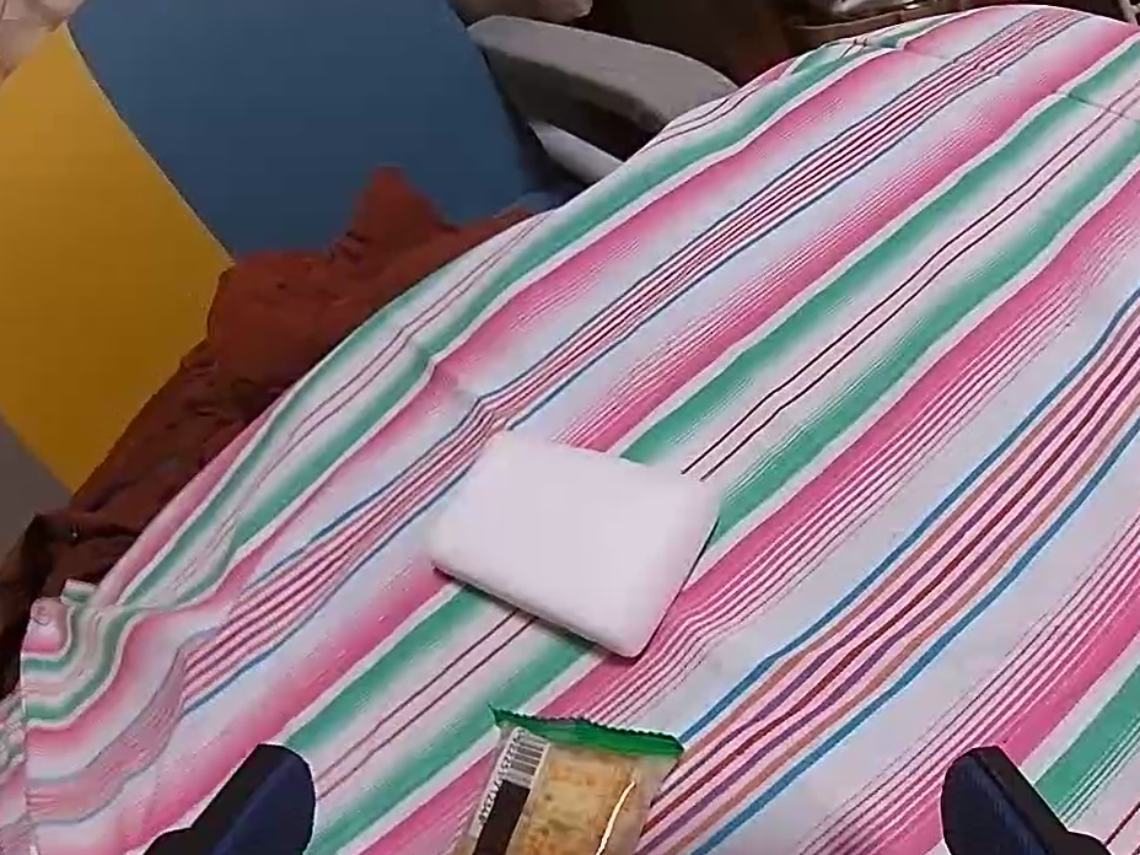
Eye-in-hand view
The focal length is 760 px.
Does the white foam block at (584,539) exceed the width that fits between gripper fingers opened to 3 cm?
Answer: yes
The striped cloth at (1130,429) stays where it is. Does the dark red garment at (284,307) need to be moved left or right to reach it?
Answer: right
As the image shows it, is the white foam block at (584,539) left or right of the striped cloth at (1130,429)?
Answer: left
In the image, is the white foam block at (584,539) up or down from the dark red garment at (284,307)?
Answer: down
